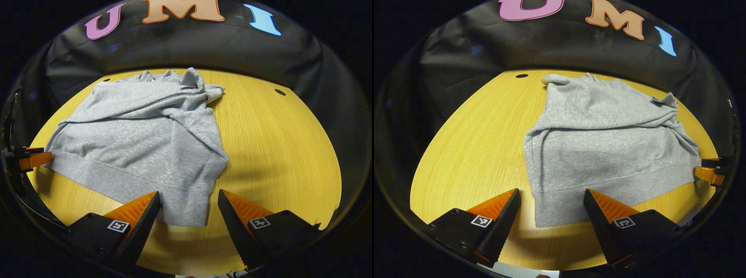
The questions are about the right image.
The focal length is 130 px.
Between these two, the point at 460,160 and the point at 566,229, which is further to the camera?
the point at 460,160

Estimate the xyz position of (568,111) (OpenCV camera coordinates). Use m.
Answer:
(0.015, -0.059, 0.230)

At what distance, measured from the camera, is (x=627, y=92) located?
0.327 m

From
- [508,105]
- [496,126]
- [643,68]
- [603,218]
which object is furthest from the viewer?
[643,68]

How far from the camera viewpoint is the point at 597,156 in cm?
17.7

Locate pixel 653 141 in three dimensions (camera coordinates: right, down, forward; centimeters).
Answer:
(19.5, 0.5, 20.4)

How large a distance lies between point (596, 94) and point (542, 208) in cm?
27.9

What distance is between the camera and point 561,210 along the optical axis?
0.424ft

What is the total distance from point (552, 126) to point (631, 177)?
0.519 feet

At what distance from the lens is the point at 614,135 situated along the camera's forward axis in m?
0.211

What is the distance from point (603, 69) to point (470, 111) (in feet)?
2.002

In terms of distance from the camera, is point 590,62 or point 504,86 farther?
point 590,62

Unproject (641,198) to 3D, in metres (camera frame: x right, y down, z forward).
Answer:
(0.123, 0.097, 0.134)

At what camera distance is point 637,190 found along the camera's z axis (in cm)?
14.3

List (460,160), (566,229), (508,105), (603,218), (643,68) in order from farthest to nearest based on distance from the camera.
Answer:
1. (643,68)
2. (508,105)
3. (460,160)
4. (566,229)
5. (603,218)

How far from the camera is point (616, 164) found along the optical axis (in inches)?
6.65

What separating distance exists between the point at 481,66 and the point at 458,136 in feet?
1.605

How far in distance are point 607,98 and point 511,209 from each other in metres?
0.309

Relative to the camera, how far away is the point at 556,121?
21.1 cm

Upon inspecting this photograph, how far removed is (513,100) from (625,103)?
0.950 ft

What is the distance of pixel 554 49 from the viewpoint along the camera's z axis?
0.417 metres

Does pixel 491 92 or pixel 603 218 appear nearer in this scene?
pixel 603 218

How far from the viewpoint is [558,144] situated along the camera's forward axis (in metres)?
0.192
